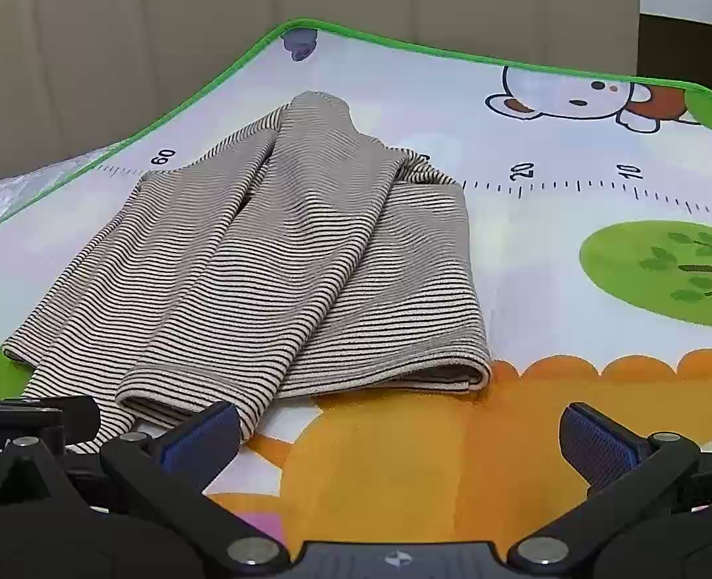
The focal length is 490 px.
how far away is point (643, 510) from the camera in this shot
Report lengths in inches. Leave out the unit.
2.4
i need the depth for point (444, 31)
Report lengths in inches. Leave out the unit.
23.1
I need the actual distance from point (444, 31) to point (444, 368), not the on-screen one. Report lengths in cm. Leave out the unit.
52.2
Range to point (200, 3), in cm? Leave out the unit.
55.8
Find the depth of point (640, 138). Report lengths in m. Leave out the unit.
0.449
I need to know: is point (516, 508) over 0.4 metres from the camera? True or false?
False.
